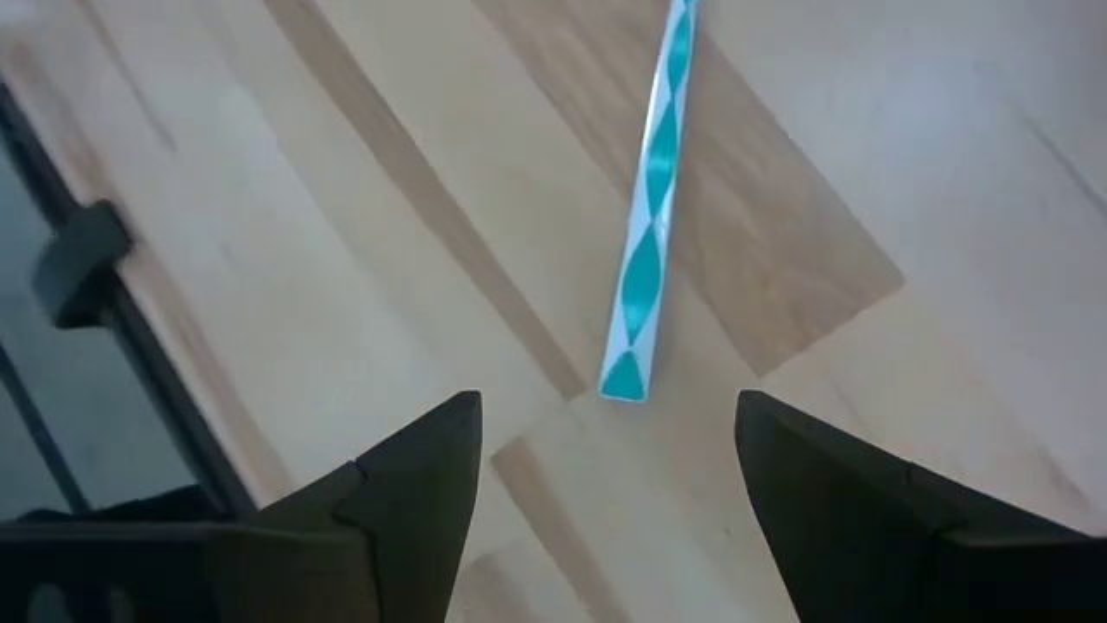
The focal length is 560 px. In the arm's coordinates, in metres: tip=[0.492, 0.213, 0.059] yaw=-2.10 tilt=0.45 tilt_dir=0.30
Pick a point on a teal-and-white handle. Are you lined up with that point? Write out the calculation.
Teal-and-white handle: pixel (649, 227)
Where the gripper would land: (663, 366)
Gap right in the image ≈ -0.003 m
Gap up in the image ≈ 0.040 m
Image right, in the arm's axes = (cos(yaw), sin(yaw)) = (cos(-2.10), sin(-2.10)) = (-0.505, -0.863)
Image up, in the arm's axes = (-sin(yaw), cos(yaw)) = (0.863, -0.505)
Move = gap right * image right + gap up * image up = -0.003 * (-0.505, -0.863) + 0.040 * (0.863, -0.505) = (0.036, -0.018) m
Goal = tip + move = (0.492, 0.213) + (0.036, -0.018) = (0.528, 0.195) m
Distance to move = sqrt(0.036^2 + (-0.018)^2) = 0.040 m
Lined up (within 0.02 m)? 0.040 >= 0.02, so no
